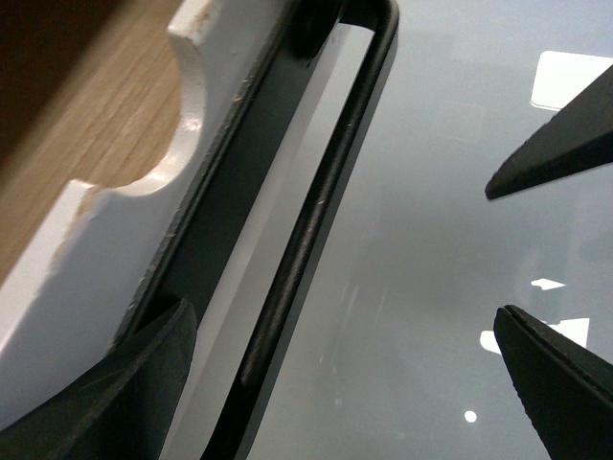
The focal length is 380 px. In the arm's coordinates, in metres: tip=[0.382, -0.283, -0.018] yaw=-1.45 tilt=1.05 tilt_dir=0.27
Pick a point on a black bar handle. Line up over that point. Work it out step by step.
Black bar handle: pixel (306, 231)
Going straight down, the gripper lands at: (378, 391)
Offset right in the picture ≈ -0.005 m
Offset up in the picture ≈ 0.018 m
Picture right, in the arm's axes = (cos(yaw), sin(yaw)) = (cos(-1.45), sin(-1.45)) = (0.121, -0.993)
Picture up, in the arm's axes = (-sin(yaw), cos(yaw)) = (0.993, 0.121)
Move = offset right × picture right + offset up × picture up = -0.005 × (0.121, -0.993) + 0.018 × (0.993, 0.121) = (0.017, 0.007) m
New position = tip + move = (0.382, -0.283) + (0.017, 0.007) = (0.399, -0.276) m
Distance to move = √(0.017² + 0.007²) = 0.018 m
Already lined up (within 0.02 m)? 0.018 < 0.02, so yes
